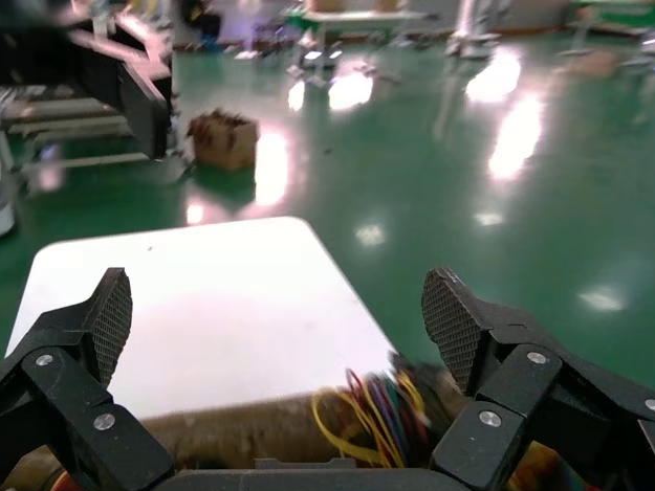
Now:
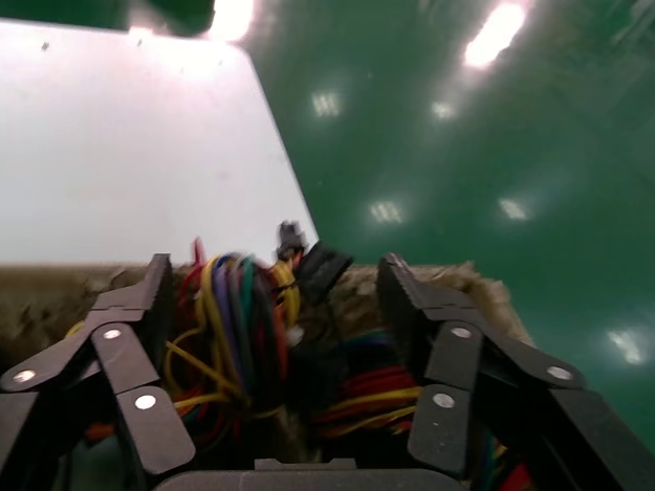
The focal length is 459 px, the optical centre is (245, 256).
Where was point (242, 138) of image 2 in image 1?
[318, 286]
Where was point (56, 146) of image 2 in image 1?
[172, 323]
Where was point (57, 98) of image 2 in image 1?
[165, 286]
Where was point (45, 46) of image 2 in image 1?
[150, 248]
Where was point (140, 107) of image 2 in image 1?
[230, 278]
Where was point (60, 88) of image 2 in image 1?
[166, 277]
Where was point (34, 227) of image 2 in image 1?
[169, 393]
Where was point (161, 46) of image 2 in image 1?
[234, 227]
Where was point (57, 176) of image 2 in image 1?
[178, 347]
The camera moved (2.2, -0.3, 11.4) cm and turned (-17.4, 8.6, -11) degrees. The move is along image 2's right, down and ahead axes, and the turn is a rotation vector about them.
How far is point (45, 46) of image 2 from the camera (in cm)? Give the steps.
Same point in image 1: (150, 248)
Lens distortion: small
Corrected for the turn = (150, 248) rotated by (17.4, -8.6, 11) degrees = (85, 72)
Disparity in x = 85 - 45 = 40 px
Pixels from centre = 85 - 245 = -160 px
Depth = (focal length * move right - pixels from centre * move ahead) / disparity = (459 * 2.2 - (-160) * 11.4) / 40 = (1009.8 - (-1824)) / 40 = 2833.8 / 40 = 70.8 cm
